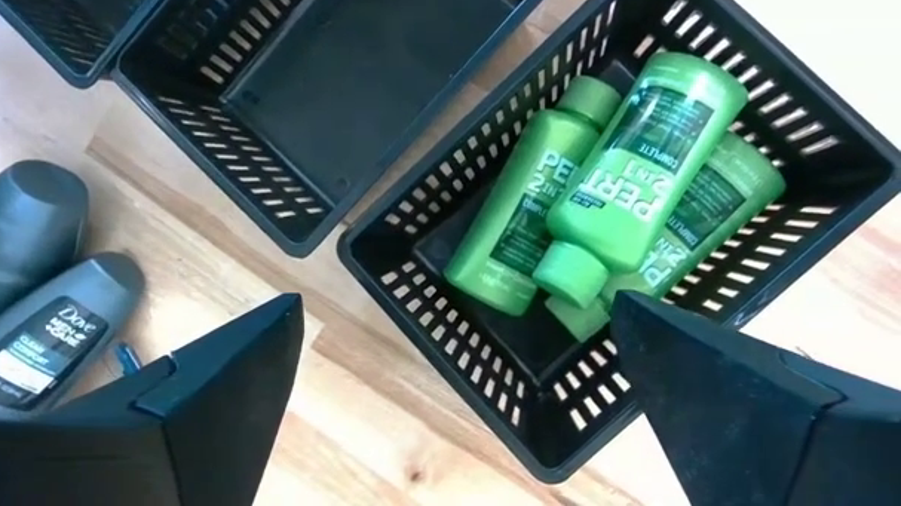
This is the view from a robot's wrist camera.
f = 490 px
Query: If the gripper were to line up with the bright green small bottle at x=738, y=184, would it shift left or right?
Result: Going by the photo, right.
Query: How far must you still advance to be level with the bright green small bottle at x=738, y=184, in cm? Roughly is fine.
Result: I'd say 8 centimeters.
